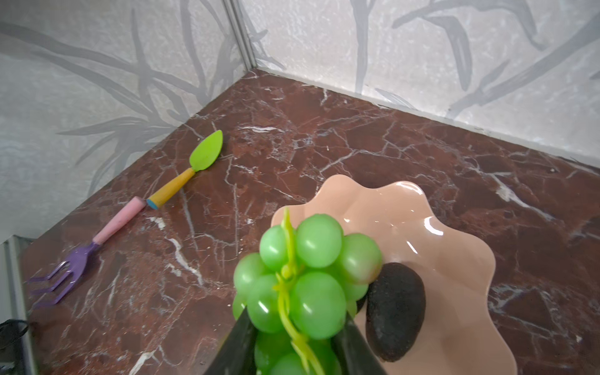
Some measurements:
**How far is pixel x=281, y=313 from where the picture was taken?
1. 7.2 cm
2. 3.3 cm**
1.

**How far is pixel x=297, y=192 from where the picture was taken?
1. 38.2 cm
2. 22.0 cm**
1.

**How far is pixel x=155, y=335 from where the picture was taken?
1. 45.0 cm
2. 29.9 cm
3. 101.6 cm
4. 67.6 cm**
2.

**How far is pixel x=360, y=46 from where the picture was taken?
1. 45.3 cm
2. 20.9 cm**
1.

**How far is pixel x=214, y=53 from where the picture was taken?
1. 38.9 cm
2. 62.5 cm**
2.

**How far is pixel x=432, y=312 from where the picture was taken?
1. 45.0 cm
2. 23.3 cm
3. 6.2 cm
4. 12.0 cm**
2.

